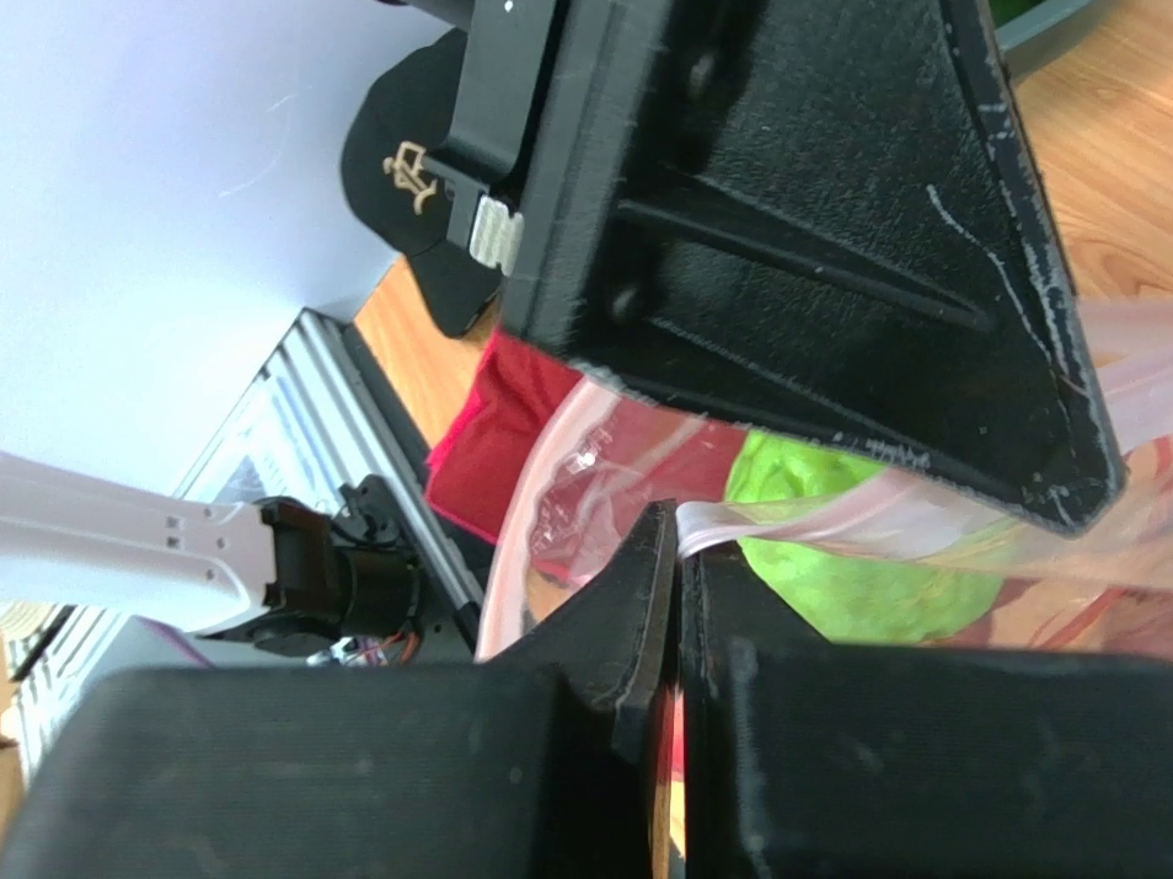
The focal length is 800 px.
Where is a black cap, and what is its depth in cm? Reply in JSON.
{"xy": [395, 192], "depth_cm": 58.2}
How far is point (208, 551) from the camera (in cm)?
41.9
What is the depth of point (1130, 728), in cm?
3.2
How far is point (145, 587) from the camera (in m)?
0.391
